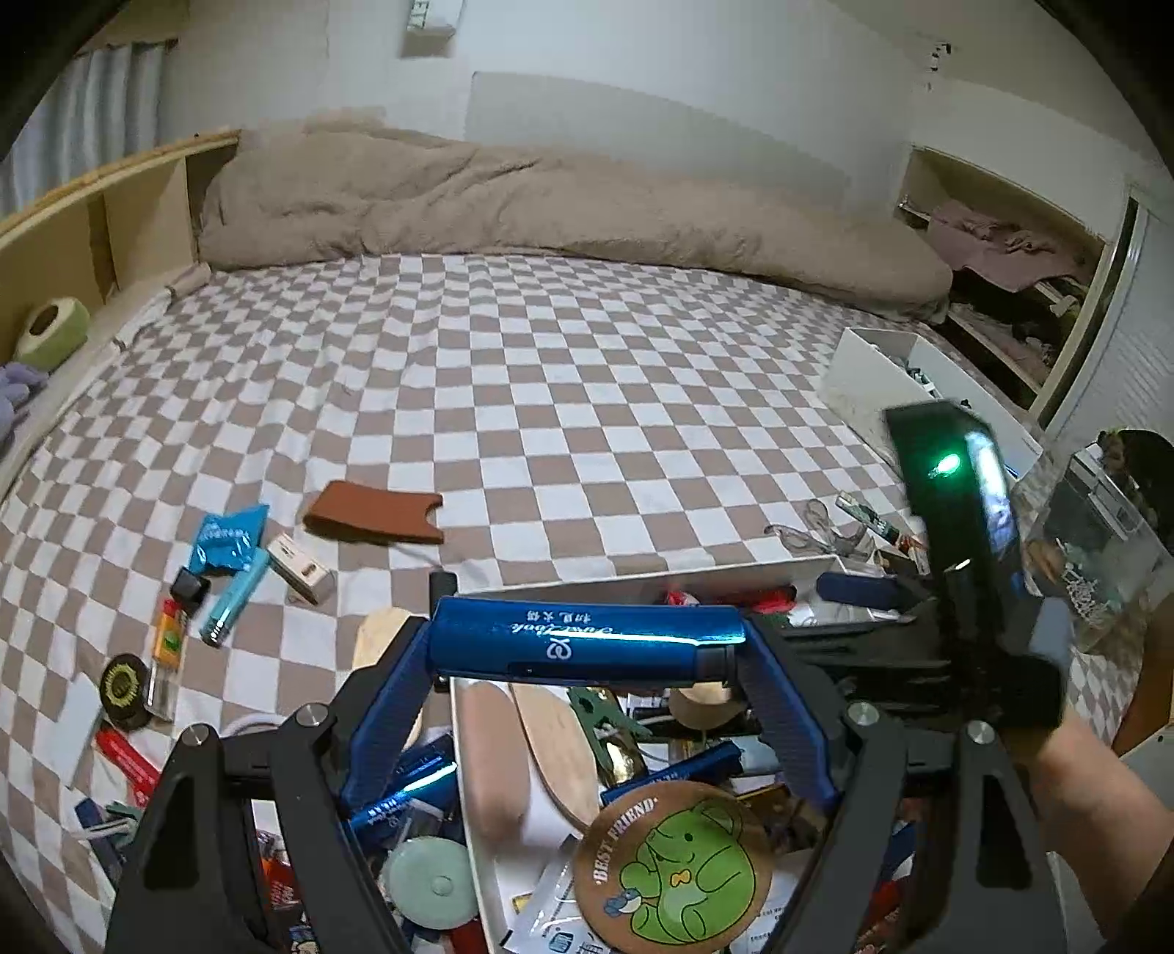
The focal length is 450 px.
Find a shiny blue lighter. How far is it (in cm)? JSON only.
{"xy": [569, 643], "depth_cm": 10.4}
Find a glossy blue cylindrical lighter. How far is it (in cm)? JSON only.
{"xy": [711, 766], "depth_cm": 20.6}
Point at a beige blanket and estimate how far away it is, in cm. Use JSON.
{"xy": [315, 194], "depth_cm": 57.5}
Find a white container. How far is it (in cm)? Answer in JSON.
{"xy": [866, 379], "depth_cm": 48.7}
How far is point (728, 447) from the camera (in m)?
0.446
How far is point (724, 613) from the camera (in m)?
0.112
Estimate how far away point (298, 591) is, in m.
0.261
